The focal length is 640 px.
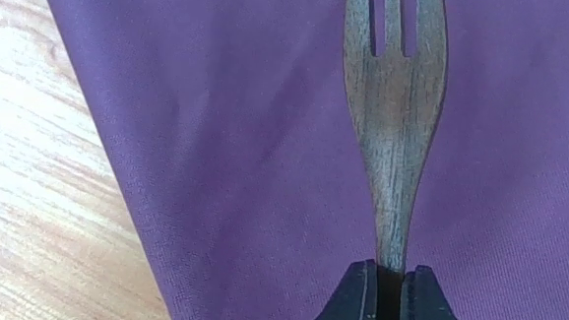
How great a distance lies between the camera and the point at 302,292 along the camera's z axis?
0.191 meters

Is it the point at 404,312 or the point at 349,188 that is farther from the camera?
the point at 349,188

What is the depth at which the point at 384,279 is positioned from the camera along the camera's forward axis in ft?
0.428

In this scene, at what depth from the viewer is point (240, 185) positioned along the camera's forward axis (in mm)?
185

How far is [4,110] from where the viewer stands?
0.187 metres

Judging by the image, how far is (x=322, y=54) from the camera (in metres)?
0.182

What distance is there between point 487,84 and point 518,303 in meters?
0.070

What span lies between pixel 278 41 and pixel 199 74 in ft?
0.077

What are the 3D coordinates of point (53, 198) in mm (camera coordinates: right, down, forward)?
(-64, 11, 190)

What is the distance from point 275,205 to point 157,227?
1.32 inches

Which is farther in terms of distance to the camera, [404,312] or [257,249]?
[257,249]

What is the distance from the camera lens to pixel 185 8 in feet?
0.587

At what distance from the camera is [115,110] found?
0.593 ft

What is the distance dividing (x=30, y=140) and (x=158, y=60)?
0.042m

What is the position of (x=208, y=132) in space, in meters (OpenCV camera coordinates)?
(-0.020, -0.007, 0.182)

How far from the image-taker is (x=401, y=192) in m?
0.144

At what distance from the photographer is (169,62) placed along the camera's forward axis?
0.180m

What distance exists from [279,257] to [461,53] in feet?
0.263

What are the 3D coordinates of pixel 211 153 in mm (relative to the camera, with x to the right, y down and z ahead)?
(-19, -2, 183)

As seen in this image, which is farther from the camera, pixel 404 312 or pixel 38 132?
pixel 38 132
